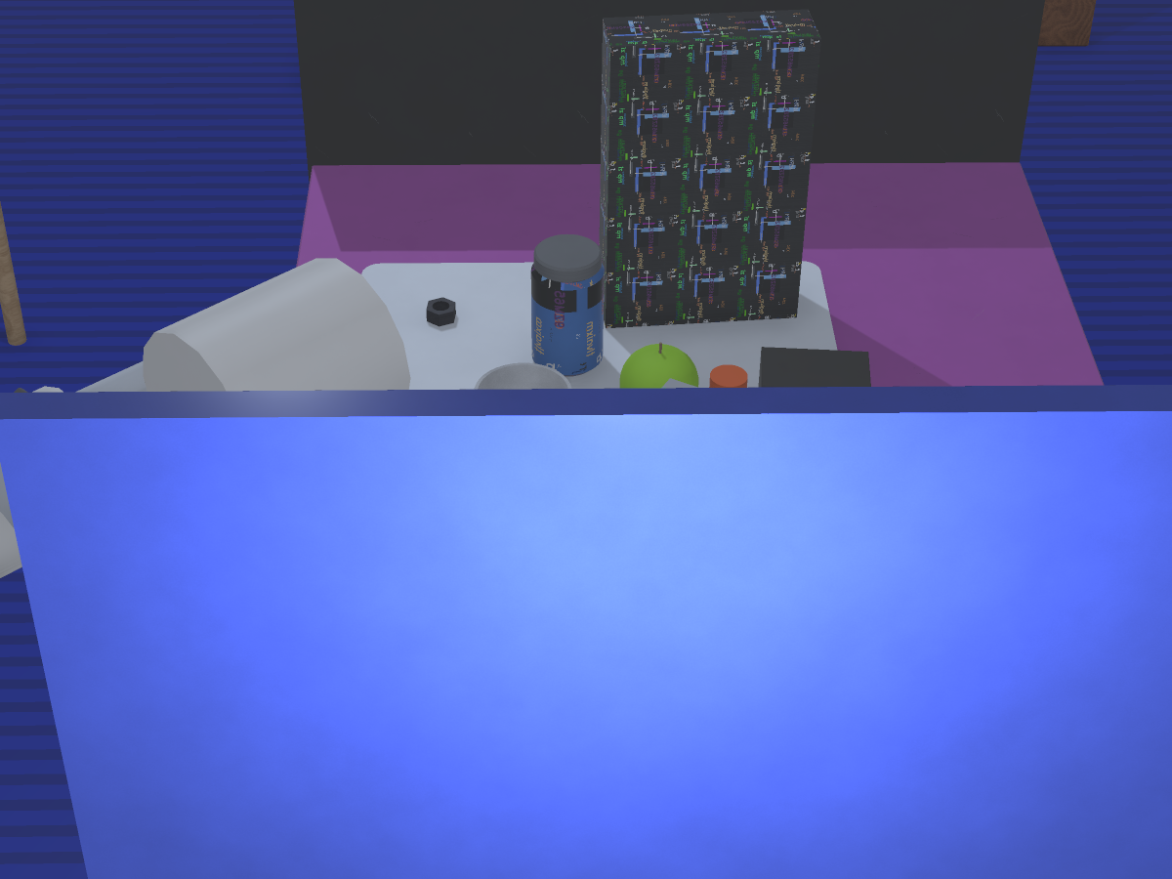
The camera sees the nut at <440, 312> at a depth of 1.91 m.
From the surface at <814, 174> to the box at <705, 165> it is 0.36 m.
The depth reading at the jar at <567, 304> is 1.80 m.
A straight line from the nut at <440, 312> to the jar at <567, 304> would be 0.16 m long.
